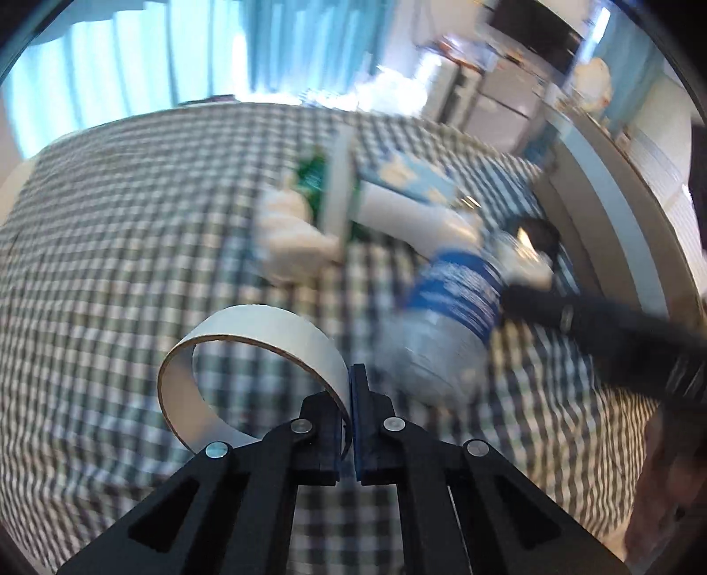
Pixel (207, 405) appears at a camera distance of 13 cm.
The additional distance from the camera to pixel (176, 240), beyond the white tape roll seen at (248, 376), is 3 cm.
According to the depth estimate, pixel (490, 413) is 16 cm from the camera.
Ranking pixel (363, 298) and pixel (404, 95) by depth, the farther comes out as pixel (404, 95).
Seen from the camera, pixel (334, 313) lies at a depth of 18 cm.
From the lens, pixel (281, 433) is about 7 cm away.
